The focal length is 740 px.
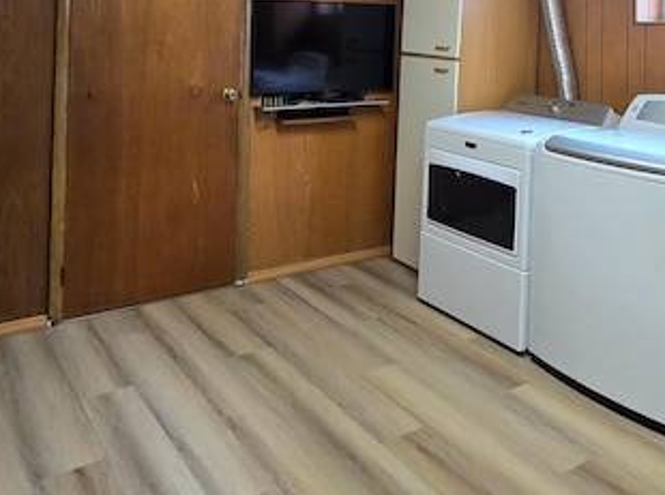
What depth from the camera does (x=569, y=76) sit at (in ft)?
12.0

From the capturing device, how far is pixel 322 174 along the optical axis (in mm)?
4353

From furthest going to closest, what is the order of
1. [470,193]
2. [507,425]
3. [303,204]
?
[303,204], [470,193], [507,425]

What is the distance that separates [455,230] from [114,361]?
1.61 meters

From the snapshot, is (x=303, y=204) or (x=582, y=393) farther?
(x=303, y=204)

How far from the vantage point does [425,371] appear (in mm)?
3140

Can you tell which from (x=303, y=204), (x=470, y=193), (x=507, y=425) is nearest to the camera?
(x=507, y=425)

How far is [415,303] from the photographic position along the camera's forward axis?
389 cm

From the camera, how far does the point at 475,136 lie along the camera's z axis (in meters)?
3.37

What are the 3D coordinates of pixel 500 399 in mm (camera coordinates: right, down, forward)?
(662, 586, 2898)

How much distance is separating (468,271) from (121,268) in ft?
5.59

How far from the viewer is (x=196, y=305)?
3.94m

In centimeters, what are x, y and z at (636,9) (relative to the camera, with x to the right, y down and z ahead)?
(147, -115, 335)

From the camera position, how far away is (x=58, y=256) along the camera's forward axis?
3.65 m

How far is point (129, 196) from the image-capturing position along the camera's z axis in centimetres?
378

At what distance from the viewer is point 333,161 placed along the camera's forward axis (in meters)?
4.38

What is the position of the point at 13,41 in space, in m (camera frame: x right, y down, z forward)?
(-1.36, -0.91, 3.35)

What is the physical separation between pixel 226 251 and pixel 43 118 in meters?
1.14

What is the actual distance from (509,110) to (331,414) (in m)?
1.97

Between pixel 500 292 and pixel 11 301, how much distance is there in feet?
7.23

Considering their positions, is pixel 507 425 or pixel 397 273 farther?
pixel 397 273

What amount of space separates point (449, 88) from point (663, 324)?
187cm

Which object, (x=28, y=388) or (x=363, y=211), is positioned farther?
(x=363, y=211)
